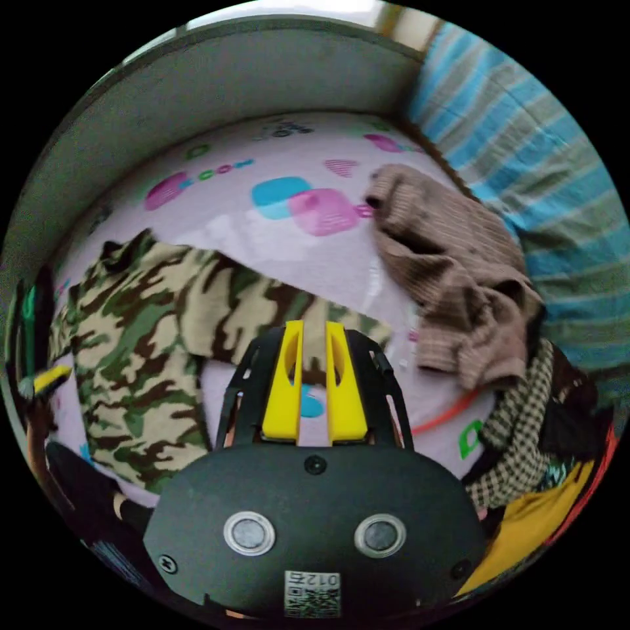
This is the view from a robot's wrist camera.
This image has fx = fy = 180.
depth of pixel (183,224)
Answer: about 0.273 m
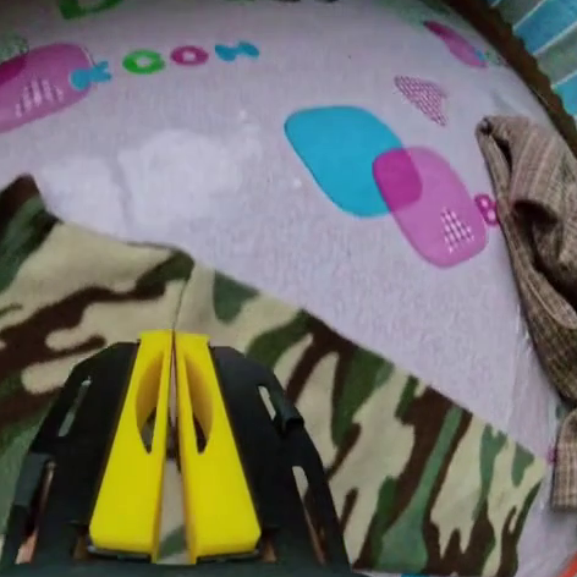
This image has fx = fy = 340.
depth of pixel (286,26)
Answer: about 0.356 m
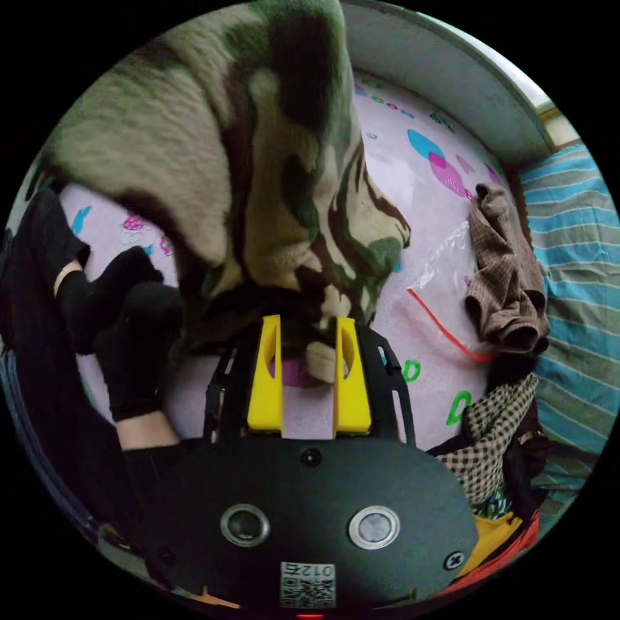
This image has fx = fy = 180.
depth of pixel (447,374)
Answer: about 0.243 m
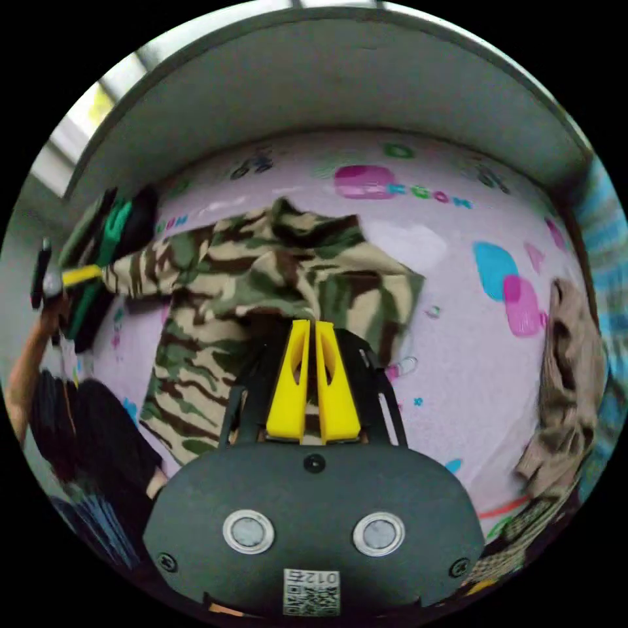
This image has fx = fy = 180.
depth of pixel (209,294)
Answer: about 0.282 m
